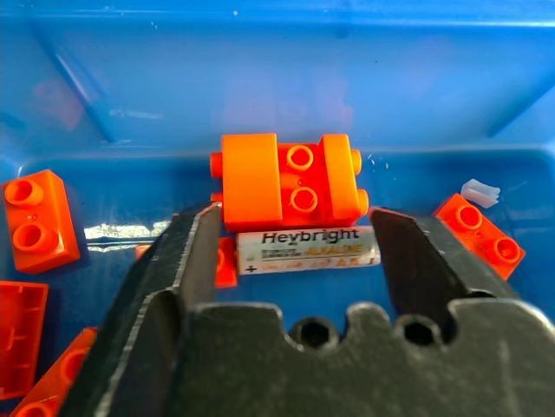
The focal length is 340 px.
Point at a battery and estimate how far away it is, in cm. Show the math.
Position in the image: (308, 248)
Edge pixels: (306, 229), (308, 269)
Size in pixels = sqrt((308 - 306)^2 + (269 - 229)^2) = 40 px
Real size: about 1.4 cm
Distance = focal length * real size / size in pixels = 340 * 1.4 / 40 = 11.9 cm
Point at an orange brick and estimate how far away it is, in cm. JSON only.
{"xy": [290, 179], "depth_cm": 11.5}
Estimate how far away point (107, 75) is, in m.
0.094
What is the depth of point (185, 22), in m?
0.078
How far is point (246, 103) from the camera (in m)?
0.106
